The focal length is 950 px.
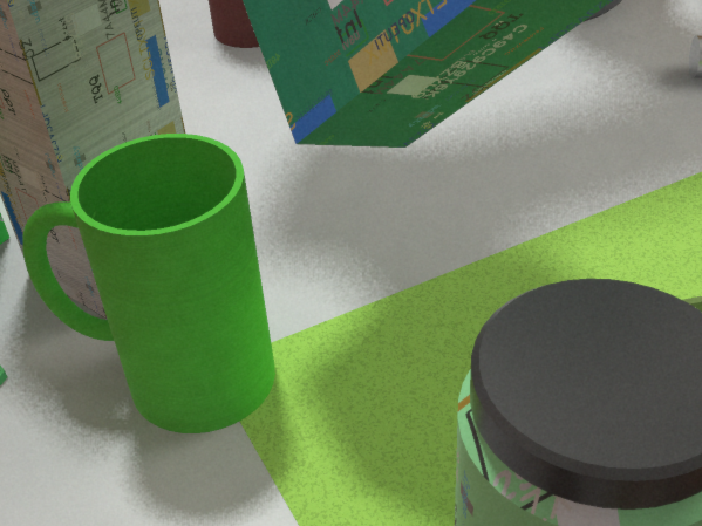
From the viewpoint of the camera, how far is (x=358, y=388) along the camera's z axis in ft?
1.440

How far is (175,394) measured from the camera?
1.334ft

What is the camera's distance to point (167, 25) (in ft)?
2.407

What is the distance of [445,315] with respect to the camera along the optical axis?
472 millimetres

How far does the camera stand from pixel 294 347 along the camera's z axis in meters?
0.461

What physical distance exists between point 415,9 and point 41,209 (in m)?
0.181

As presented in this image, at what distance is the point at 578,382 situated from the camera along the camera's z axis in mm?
237

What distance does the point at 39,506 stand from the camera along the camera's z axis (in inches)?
15.66

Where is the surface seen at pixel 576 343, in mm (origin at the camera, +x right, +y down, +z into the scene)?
(58, 21, 247)

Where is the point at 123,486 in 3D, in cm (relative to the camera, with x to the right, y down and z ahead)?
(-9.7, 9.6, 40.3)

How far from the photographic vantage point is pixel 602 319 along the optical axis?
0.253 m

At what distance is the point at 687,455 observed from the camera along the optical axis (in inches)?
8.59

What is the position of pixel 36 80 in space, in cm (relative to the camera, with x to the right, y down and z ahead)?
(-13.0, -7.6, 39.6)
